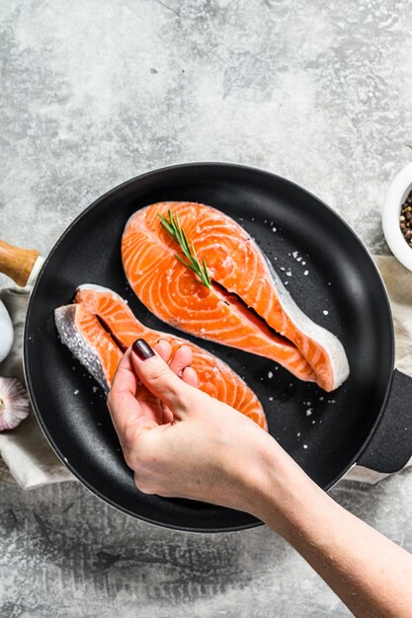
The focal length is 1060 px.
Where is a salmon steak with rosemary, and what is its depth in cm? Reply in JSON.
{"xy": [224, 288], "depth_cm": 80.1}
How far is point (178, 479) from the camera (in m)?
0.68
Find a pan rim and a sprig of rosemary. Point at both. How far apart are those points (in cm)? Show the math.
Pan rim: at (97, 205), depth ≈ 79.4 cm
Sprig of rosemary: at (186, 248), depth ≈ 78.4 cm
Gap in the image plane ≈ 7.4 cm
Depth gap = 79.4 - 78.4 = 1.0 cm
Distance = √(gap in the image plane² + depth gap²) = √(7.4² + 1.0²) = 7.5 cm
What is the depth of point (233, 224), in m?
0.80
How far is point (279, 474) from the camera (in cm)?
64.4
